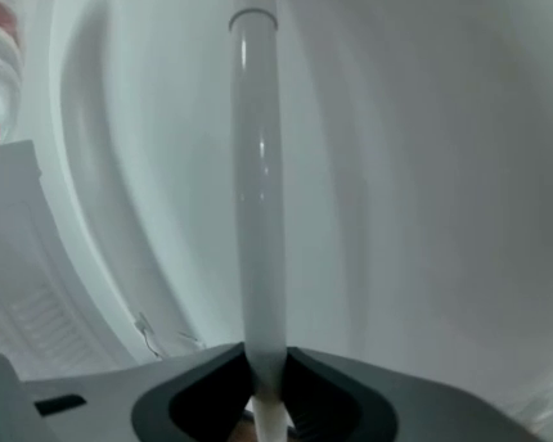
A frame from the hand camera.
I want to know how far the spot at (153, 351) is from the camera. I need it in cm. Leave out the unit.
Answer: 49.9
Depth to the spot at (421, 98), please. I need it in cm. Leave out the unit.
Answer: 9.6
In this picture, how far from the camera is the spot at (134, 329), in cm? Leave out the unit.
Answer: 49.7
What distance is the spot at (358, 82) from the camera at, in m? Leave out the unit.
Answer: 0.109
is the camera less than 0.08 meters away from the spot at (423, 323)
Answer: No
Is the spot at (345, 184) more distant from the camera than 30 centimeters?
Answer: No
